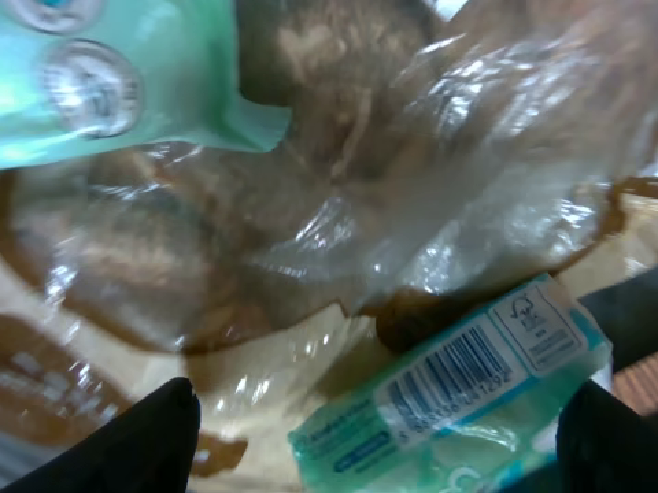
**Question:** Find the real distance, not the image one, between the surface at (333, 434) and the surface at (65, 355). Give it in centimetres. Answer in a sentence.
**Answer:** The Euclidean distance from the surface at (333, 434) to the surface at (65, 355) measures 6.5 centimetres.

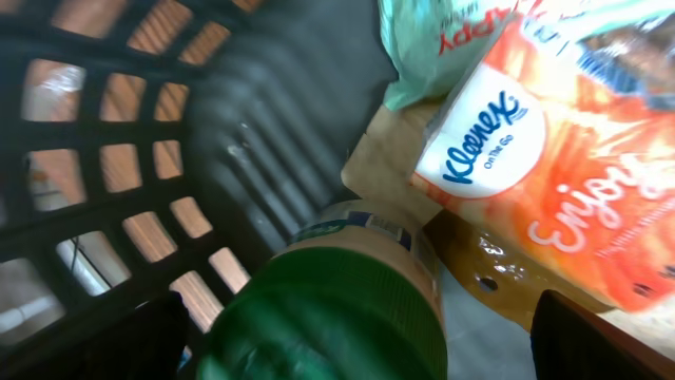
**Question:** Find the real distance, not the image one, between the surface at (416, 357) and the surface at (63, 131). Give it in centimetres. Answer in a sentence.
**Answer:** The Euclidean distance from the surface at (416, 357) to the surface at (63, 131) measures 12.4 centimetres.

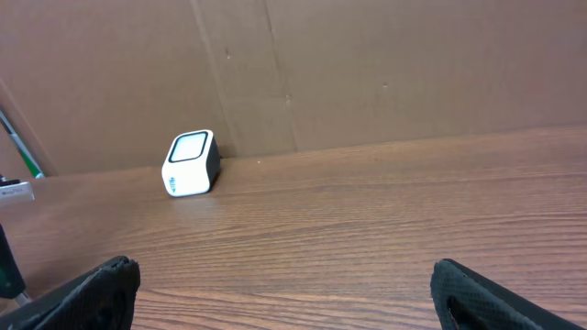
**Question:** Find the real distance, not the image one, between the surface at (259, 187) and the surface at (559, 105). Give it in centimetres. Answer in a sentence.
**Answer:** The Euclidean distance from the surface at (259, 187) to the surface at (559, 105) measures 54.8 centimetres.

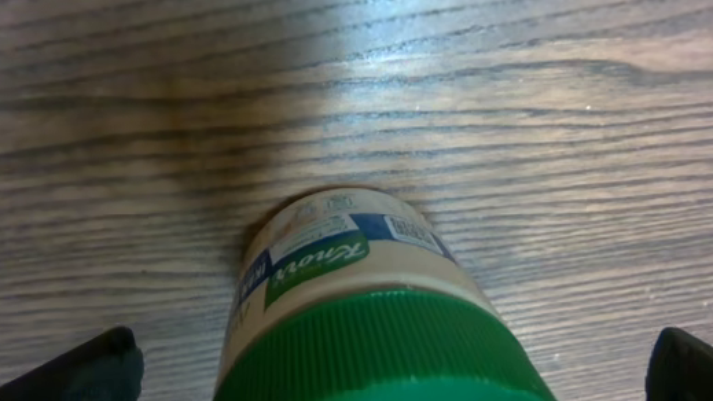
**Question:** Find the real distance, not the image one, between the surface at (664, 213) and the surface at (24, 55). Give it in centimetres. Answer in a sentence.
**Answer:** The Euclidean distance from the surface at (664, 213) to the surface at (24, 55) measures 20.6 centimetres.

